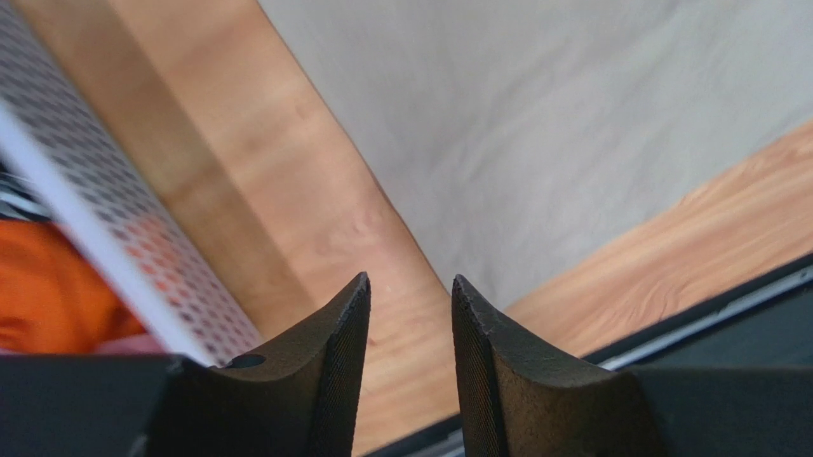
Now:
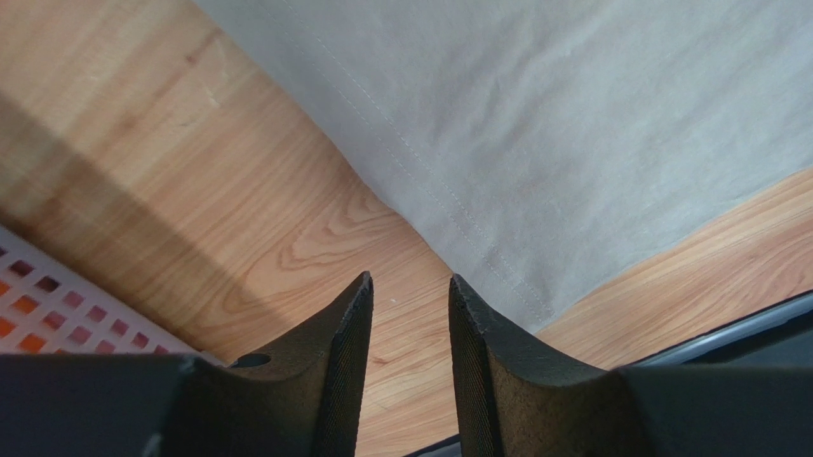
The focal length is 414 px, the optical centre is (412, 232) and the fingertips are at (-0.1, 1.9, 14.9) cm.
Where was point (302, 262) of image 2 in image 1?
[332, 249]
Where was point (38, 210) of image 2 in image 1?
[177, 192]
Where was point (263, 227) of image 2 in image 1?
[312, 219]
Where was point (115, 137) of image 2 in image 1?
[242, 150]
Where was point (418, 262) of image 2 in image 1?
[409, 258]
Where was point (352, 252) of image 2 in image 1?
[366, 245]
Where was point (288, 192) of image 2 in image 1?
[335, 196]
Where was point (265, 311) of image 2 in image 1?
[298, 286]
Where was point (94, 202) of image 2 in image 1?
[213, 192]
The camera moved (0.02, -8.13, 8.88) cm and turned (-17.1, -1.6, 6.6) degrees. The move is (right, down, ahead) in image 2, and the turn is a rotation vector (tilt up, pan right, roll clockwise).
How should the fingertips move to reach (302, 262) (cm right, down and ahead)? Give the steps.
Match in image 1: (332, 249)
Lens distortion: small
With the camera's turn undone = (332, 249) rotated by (17.1, 1.6, -6.6) degrees = (337, 132)
Shift in y = 132 - 262 = -130 px
Pixels from centre = 132 - 232 = -100 px
Depth = (focal length * move down - pixels from centre * move ahead) / shift = (414 * (-8.13) - (-100) * 8.88) / (-130) = (-3365.82 - (-888)) / (-130) = -2477.82 / (-130) = 19.1 cm
Right of the camera = (x - centre x) * depth / focal length = (302 - 412) * 19.1 / 414 = -5.1 cm
Down from the camera = (y - centre y) * depth / focal length = (262 - 232) * 19.1 / 414 = 1.4 cm
From the fingertips = (right, down, depth) - fingertips = (-5.1, 1.4, 19.1) - (-0.1, 1.9, 14.9) = (-5.0, -0.5, 4.2) cm
Between the fingers? no
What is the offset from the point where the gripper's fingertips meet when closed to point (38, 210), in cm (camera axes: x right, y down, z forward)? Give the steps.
Match in image 1: (177, 192)
Lens distortion: small
With the camera's turn undone = (177, 192) rotated by (17.1, 1.6, -6.6) degrees = (167, 91)
Shift in x = 167 - 38 = 129 px
Pixels from centre = 167 - 412 = -245 px
Depth = (focal length * move right - pixels from centre * move ahead) / shift = (414 * 0.02 - (-245) * 8.88) / 129 = (8.28 - (-2175.6)) / 129 = 2183.88 / 129 = 16.9 cm
Right of the camera ~ -15.5 cm
Down from the camera ~ -0.9 cm
From the fingertips = (right, down, depth) - fingertips = (-15.5, -0.9, 16.9) - (-0.1, 1.9, 14.9) = (-15.4, -2.8, 2.0) cm
Between the fingers? no
